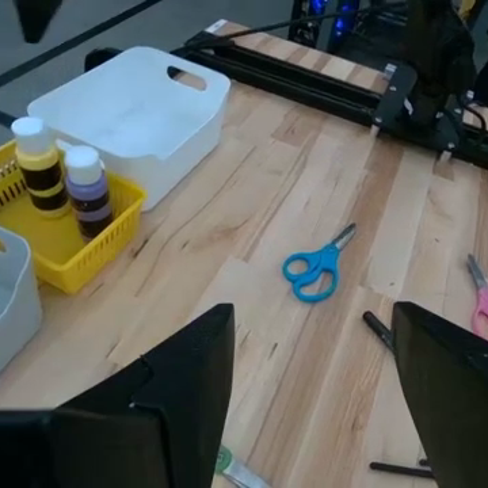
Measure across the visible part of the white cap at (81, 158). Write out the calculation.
True size ≈ 3.3 cm
Edge pixels: (79, 145), (87, 183)
Apparent size = √((87 − 79)² + (183 − 145)²) = 39 px
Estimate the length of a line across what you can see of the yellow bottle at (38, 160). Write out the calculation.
True size ≈ 9.7 cm
Edge pixels: (24, 118), (57, 216)
Apparent size = √((57 − 24)² + (216 − 118)²) = 103 px
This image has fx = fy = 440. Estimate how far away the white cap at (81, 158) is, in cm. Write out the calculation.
Distance from the camera = focal length × true size / apparent size = 440 × 3.3 / 39 = 37.2 cm
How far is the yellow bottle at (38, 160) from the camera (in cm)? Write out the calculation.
Distance from the camera = focal length × true size / apparent size = 440 × 9.7 / 103 = 41.4 cm
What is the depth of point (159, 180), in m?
0.454
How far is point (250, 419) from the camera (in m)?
0.341
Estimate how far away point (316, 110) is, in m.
0.658
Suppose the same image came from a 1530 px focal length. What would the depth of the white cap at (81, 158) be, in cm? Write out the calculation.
Distance from the camera = focal length × true size / apparent size = 1530 × 3.3 / 39 = 129.5 cm
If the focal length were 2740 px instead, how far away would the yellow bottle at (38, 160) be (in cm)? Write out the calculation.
Distance from the camera = focal length × true size / apparent size = 2740 × 9.7 / 103 = 258.0 cm
